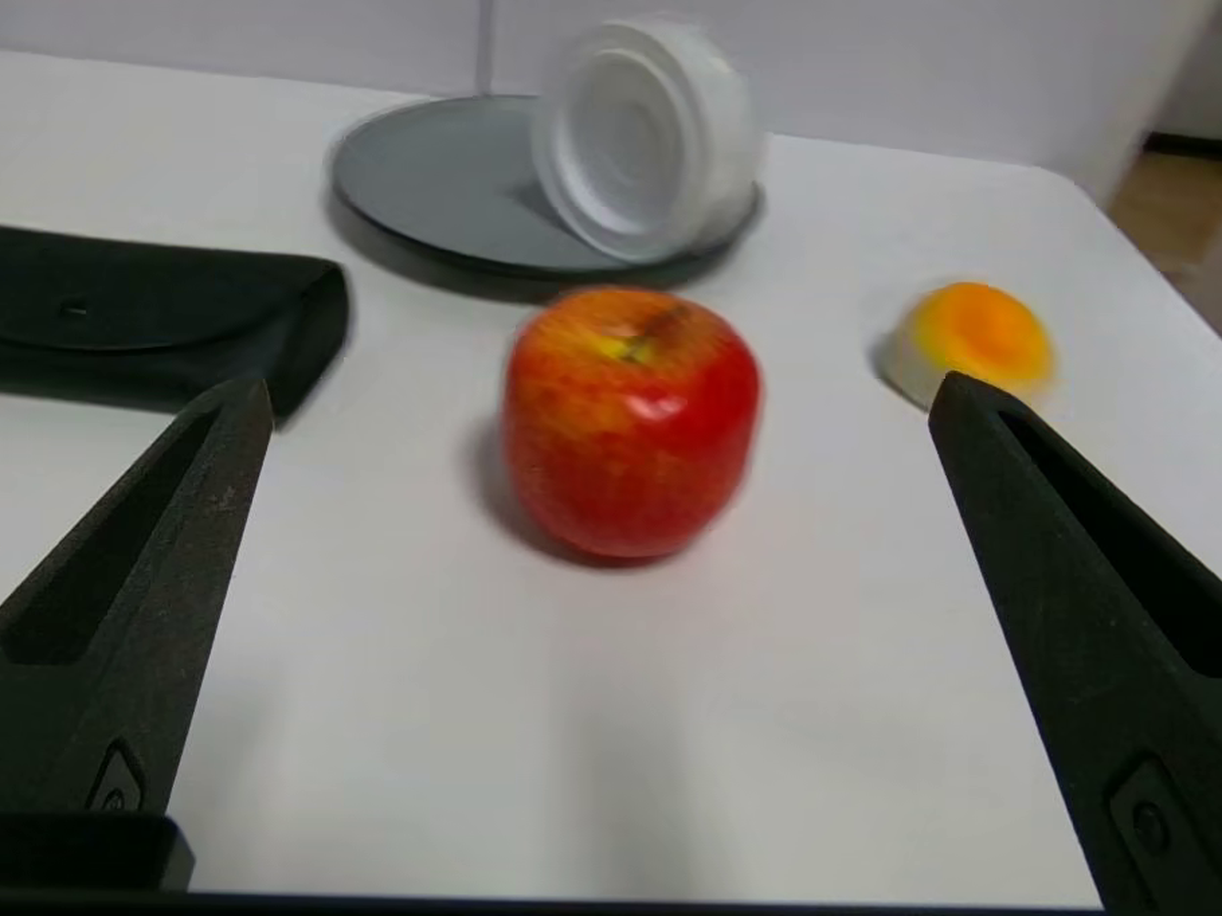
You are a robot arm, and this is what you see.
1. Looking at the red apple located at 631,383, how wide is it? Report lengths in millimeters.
approximately 72 mm
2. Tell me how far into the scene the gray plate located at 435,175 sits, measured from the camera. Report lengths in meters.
approximately 0.491 m
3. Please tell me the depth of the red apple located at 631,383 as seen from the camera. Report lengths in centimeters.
approximately 23.6 cm
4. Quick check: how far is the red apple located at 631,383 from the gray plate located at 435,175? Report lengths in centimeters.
approximately 29.9 cm
